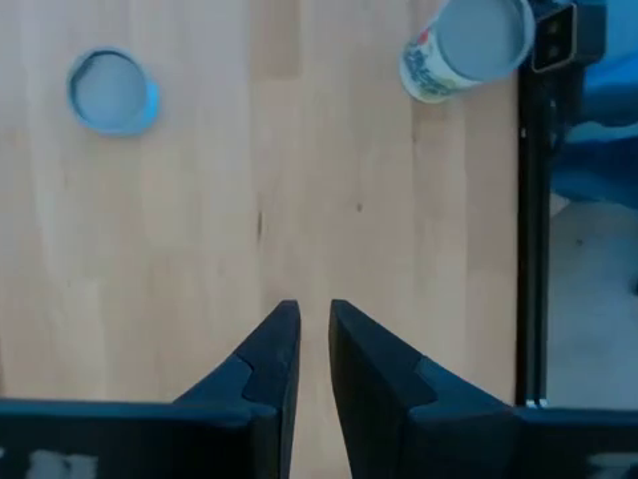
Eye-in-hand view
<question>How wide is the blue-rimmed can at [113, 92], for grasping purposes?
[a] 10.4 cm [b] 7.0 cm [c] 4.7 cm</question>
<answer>[b] 7.0 cm</answer>
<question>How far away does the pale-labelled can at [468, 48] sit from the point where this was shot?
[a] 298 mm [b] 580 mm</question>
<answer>[a] 298 mm</answer>
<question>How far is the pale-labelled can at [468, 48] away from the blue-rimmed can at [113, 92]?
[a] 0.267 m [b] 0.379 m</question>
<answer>[a] 0.267 m</answer>
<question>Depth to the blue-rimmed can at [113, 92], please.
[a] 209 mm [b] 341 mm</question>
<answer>[b] 341 mm</answer>
